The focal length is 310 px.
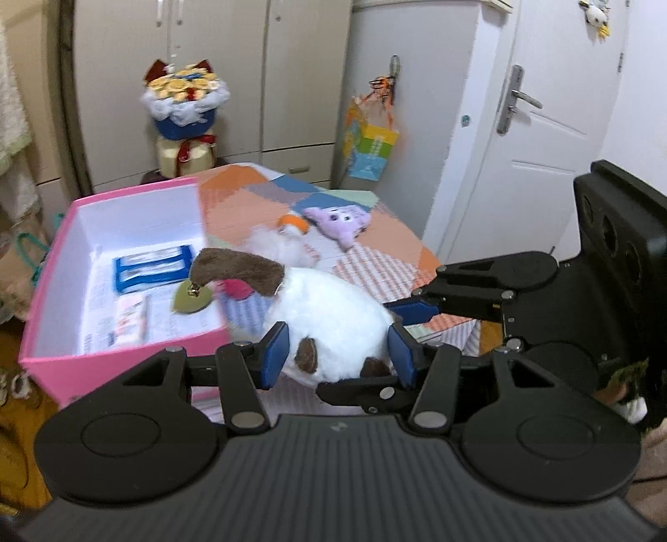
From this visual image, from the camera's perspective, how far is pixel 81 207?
0.34m

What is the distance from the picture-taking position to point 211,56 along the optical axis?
0.85 m

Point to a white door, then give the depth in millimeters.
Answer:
(542, 146), 875 millimeters

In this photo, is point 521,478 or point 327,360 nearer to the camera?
point 521,478

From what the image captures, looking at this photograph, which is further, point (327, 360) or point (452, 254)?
point (452, 254)

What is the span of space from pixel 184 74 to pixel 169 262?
25.58 inches

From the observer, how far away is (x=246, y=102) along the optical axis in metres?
1.03

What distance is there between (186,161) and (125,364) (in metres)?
0.81

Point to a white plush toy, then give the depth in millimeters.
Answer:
(334, 309), 155 millimeters

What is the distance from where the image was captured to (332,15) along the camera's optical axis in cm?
94.7

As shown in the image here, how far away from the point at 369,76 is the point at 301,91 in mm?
277

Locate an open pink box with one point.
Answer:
(125, 363)

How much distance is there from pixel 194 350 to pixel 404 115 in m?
0.92

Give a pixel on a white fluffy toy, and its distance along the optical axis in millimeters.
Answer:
[279,242], 389 millimeters

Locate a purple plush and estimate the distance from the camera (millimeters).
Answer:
(340, 221), 502 millimeters

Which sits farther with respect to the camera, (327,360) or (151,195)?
(151,195)

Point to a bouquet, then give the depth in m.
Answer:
(184,104), 0.692 m

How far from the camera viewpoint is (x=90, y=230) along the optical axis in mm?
367

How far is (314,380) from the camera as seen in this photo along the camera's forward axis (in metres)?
0.14

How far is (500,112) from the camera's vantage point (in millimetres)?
738

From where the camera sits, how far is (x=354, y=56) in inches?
43.13

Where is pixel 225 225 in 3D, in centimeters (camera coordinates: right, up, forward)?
(-18.7, 5.1, 50.0)

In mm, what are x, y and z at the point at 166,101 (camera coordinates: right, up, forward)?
(-454, 412, 667)
